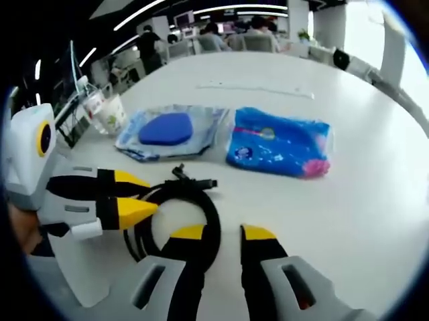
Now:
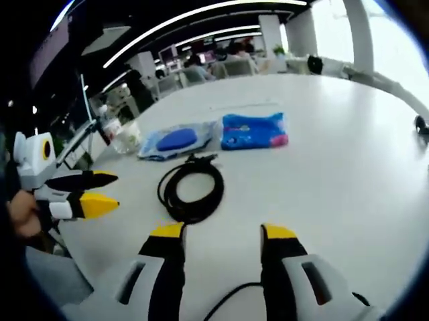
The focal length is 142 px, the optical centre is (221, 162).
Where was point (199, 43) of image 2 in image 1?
[219, 13]
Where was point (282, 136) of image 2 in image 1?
[321, 162]
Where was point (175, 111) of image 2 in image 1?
[176, 82]
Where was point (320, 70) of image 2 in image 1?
[345, 66]
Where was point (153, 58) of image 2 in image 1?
[168, 23]
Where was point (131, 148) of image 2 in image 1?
[111, 131]
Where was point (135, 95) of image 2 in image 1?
[143, 58]
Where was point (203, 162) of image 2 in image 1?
[194, 186]
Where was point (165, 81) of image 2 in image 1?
[176, 47]
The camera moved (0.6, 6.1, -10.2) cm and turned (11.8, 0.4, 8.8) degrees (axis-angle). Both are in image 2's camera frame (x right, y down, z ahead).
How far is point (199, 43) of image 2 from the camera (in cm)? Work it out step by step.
Same point in image 1: (219, 13)
Lens distortion: too large to triangulate
Depth ≈ 234.8 cm
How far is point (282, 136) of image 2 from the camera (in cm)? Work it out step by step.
Same point in image 1: (321, 162)
Lens distortion: too large to triangulate
Depth ≈ 24.2 cm
